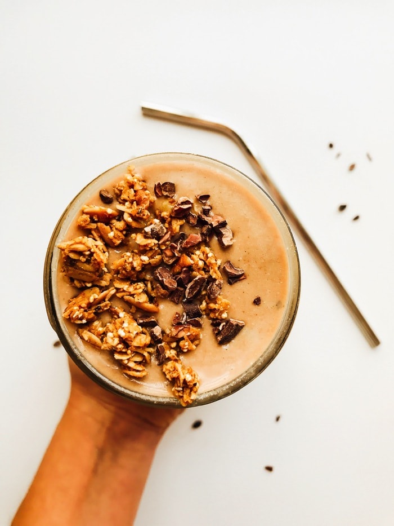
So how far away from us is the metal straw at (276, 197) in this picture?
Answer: 0.385 m
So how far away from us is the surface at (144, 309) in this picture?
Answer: 0.285 m
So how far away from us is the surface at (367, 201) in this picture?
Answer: 0.391 m
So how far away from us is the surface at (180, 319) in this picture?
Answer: 0.287 m
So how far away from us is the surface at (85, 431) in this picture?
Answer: 0.357 m
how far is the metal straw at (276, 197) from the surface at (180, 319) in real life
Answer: 0.130 m
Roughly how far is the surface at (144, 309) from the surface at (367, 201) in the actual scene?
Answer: 0.176 m
